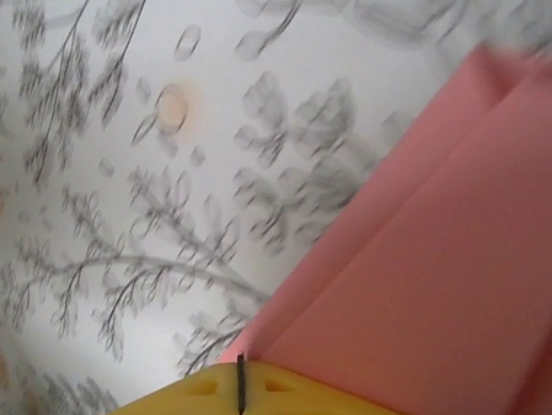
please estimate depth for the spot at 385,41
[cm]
6.9 cm
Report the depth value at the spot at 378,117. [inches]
2.8 in
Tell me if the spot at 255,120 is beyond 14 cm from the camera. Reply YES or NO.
NO
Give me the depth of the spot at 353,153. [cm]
7.4 cm
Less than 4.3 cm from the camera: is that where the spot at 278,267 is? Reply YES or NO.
NO
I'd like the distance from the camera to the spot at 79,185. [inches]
4.8 in
